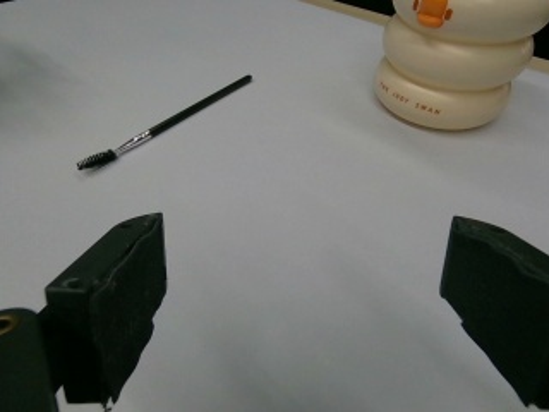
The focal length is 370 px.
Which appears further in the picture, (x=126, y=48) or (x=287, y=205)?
(x=126, y=48)

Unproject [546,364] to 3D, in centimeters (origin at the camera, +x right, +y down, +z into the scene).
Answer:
(5.0, 2.9, 6.9)

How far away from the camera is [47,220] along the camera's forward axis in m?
0.21

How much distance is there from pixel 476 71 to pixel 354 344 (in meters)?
0.19

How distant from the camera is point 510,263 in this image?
0.252ft

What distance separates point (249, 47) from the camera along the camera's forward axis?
1.260 feet

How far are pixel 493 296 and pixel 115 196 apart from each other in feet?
0.69

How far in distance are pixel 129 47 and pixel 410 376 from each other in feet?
1.28

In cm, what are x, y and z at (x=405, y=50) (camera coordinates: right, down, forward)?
(9.0, -10.7, 25.7)

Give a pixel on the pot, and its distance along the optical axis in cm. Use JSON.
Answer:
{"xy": [458, 64], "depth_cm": 24.3}

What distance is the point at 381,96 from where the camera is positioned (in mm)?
291

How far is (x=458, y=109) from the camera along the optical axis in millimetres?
263

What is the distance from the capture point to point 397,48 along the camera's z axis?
0.26 m

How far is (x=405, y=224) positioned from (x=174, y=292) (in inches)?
5.20

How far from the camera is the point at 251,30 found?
41.6 cm

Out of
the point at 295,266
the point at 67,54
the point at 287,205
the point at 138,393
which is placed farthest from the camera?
the point at 67,54

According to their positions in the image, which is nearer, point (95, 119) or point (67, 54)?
point (95, 119)

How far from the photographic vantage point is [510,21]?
0.737 ft

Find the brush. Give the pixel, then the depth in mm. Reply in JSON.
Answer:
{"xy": [163, 126], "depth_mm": 277}
